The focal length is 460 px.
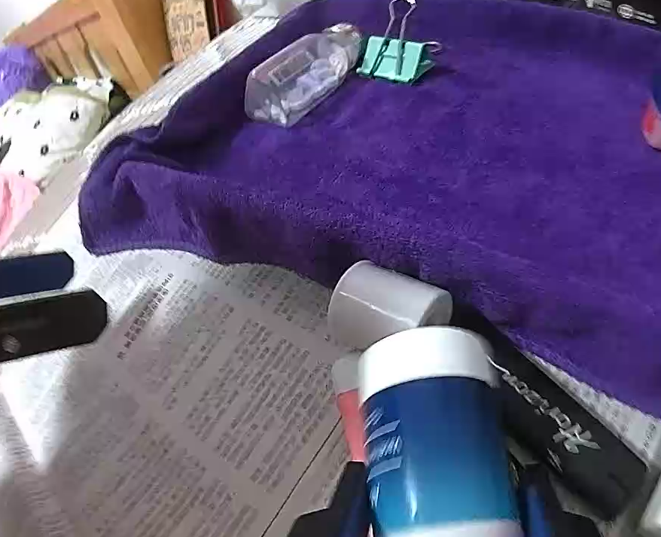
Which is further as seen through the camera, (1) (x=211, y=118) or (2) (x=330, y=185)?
(1) (x=211, y=118)

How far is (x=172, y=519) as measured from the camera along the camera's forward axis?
0.145 metres

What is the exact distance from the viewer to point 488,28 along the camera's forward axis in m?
0.257

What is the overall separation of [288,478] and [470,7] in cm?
28.4

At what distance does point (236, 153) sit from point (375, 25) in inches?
5.32

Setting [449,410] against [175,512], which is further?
[175,512]

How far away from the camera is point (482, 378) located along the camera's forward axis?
10.3 cm

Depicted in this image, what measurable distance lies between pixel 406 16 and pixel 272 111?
0.112m

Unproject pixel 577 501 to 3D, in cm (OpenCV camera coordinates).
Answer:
(6.9, 6.6, 10.6)

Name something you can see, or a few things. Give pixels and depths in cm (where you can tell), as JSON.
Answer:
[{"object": "blue-and-white bottle", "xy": [437, 486], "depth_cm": 8.7}, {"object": "newspaper", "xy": [173, 419], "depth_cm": 17.2}, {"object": "pink tube", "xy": [350, 404]}, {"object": "purple towel", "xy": [512, 208], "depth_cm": 17.8}, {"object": "clear bottle", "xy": [301, 76]}]

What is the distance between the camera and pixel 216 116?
0.269 meters

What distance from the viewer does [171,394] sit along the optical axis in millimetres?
180

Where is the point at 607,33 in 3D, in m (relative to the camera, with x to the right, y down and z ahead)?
(0.147, -0.148, 0.212)

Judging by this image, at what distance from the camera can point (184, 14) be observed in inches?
28.25

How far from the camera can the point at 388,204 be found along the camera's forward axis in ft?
0.651

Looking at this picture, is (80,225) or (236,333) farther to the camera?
(80,225)

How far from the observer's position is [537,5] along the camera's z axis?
0.763 feet

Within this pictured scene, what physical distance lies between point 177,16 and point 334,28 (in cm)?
62.9
